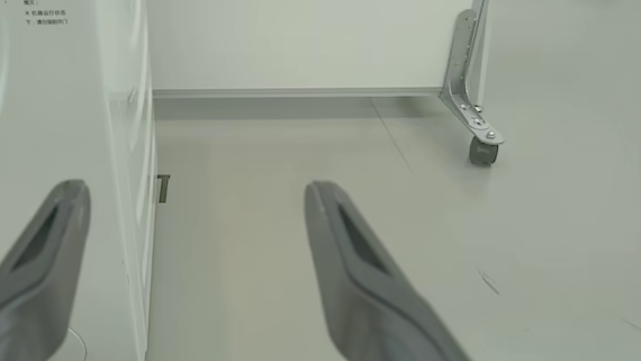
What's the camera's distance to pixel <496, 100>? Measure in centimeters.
Around 122.4cm.
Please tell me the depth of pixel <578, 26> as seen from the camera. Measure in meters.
Maybe 1.641m.
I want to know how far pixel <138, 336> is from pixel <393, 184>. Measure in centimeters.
About 52.5cm apart.
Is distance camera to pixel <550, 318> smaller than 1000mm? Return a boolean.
true
